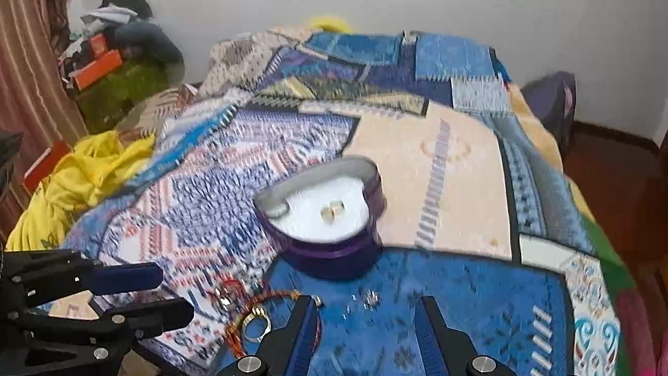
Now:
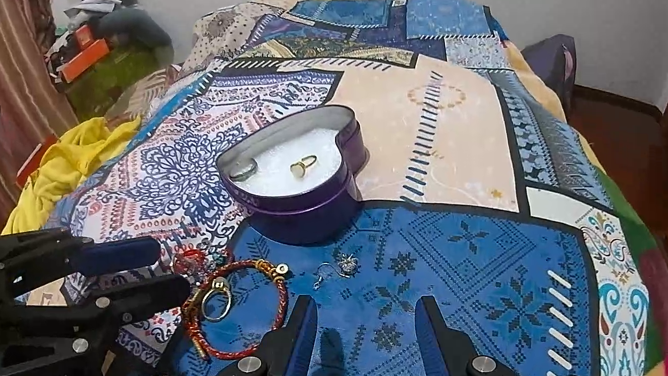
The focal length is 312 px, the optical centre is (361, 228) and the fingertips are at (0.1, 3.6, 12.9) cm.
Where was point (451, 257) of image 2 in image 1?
[455, 295]
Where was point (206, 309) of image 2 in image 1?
[247, 332]
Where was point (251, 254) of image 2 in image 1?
[286, 286]
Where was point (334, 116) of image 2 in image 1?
[359, 168]
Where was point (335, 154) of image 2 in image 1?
[361, 204]
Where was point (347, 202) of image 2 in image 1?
[370, 245]
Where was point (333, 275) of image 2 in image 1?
[358, 307]
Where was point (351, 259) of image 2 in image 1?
[374, 294]
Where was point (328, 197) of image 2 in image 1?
[353, 240]
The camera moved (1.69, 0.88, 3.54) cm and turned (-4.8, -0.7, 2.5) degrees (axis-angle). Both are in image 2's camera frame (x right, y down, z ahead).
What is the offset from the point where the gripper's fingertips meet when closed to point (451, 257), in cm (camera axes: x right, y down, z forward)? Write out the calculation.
Same point in image 1: (455, 295)
Lens distortion: small
Corrected for the turn = (455, 295) rotated by (4.8, 0.7, -2.5) degrees = (460, 264)
Shift in x = 460 − 451 = 9 px, too small to triangulate
Depth ≈ 14.8 cm
Right of the camera = (x − centre x) × depth ÷ focal length = (451 − 361) × 14.8 ÷ 312 = 4.3 cm
Down from the camera = (y − centre y) × depth ÷ focal length = (257 − 228) × 14.8 ÷ 312 = 1.4 cm
Offset = (right, down, depth) − fingertips = (4.3, 1.4, 14.8) − (0.1, 3.6, 12.9) = (4.2, -2.2, 1.9) cm
Is that point where the fingertips would close? no
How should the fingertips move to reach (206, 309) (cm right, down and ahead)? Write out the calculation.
Same point in image 1: (247, 332)
Lens distortion: too large to triangulate
Depth ≈ 15.2 cm
Right of the camera ≈ -8.5 cm
Down from the camera ≈ 4.4 cm
Offset = (right, down, depth) − fingertips = (-8.5, 4.4, 15.2) − (0.1, 3.6, 12.9) = (-8.6, 0.8, 2.3) cm
Is that point where the fingertips would close? no
